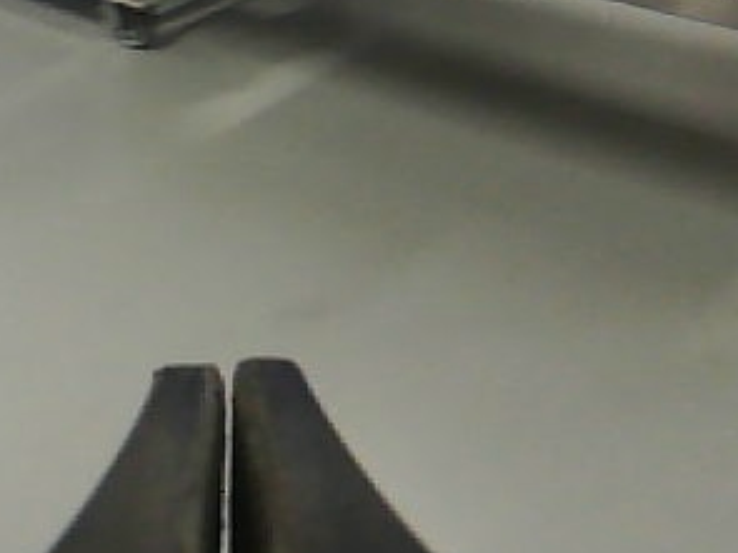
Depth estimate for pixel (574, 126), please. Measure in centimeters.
The depth is 223.4 cm.
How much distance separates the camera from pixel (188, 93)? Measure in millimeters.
The depth is 2294 mm.
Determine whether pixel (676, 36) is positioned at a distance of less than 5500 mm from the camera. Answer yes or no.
Yes.
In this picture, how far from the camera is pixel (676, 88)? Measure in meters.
Its depth is about 2.390 m.
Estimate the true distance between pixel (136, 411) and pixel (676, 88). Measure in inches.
About 52.0 in.
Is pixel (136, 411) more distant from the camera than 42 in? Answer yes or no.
Yes.
